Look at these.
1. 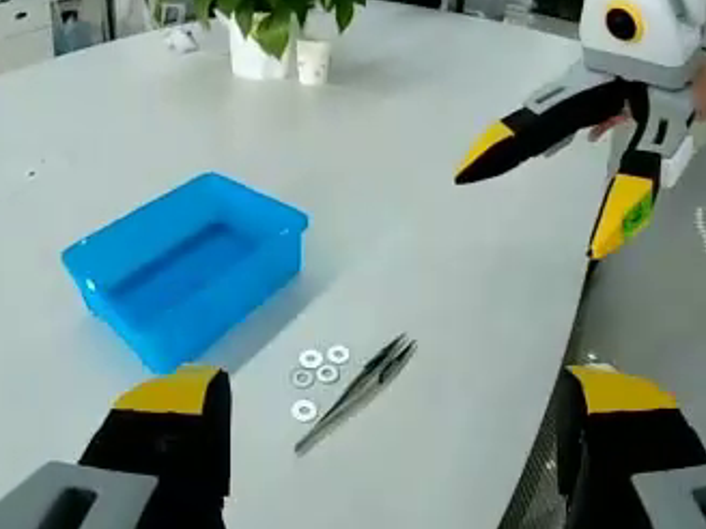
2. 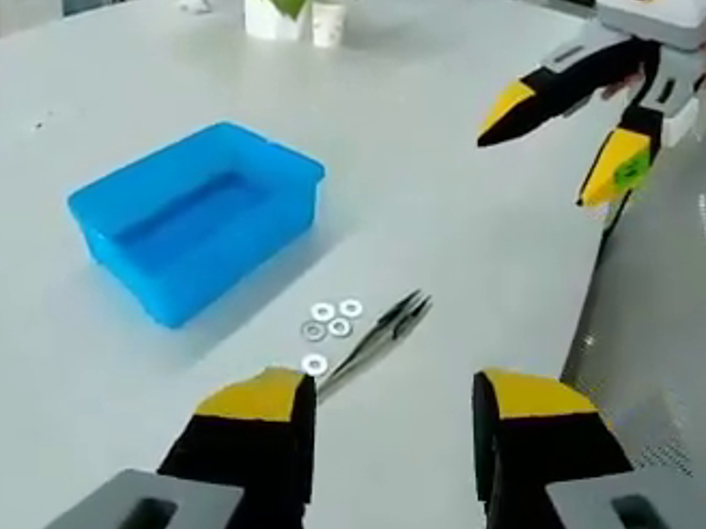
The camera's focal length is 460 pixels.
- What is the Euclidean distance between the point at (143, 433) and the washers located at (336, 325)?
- 14.3 cm
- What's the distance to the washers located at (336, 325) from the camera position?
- 29.9 cm
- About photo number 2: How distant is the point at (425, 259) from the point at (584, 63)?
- 18.8 cm
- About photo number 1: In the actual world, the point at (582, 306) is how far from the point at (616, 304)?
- 3.5 cm
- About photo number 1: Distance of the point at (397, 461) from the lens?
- 25.7 cm
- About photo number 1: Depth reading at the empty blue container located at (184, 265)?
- 37.4 cm
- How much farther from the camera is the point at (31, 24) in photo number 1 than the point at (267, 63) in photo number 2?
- 120.5 cm
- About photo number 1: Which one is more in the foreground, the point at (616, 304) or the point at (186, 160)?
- the point at (616, 304)
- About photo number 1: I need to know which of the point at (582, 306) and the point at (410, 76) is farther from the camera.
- the point at (410, 76)
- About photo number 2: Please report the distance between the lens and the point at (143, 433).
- 22.6 cm
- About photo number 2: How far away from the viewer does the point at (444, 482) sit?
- 22.2 cm
